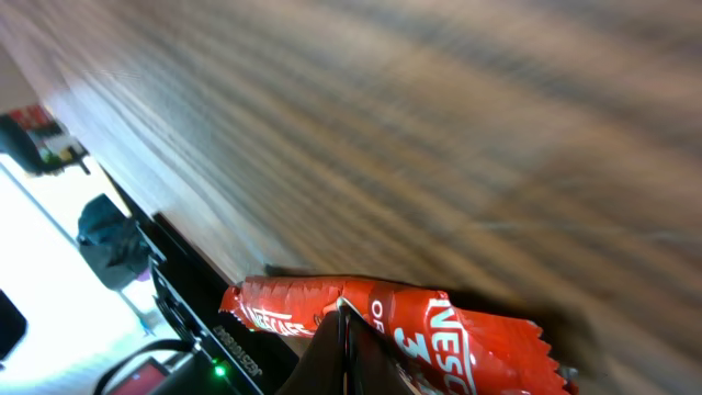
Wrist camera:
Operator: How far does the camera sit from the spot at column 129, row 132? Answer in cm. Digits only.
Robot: 20.4
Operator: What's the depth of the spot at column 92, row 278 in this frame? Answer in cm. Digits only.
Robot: 242.1
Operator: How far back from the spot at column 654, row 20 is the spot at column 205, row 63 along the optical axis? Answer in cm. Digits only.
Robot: 6.1
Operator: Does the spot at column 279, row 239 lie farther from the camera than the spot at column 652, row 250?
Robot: Yes.
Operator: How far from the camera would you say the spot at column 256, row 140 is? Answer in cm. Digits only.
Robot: 9.5
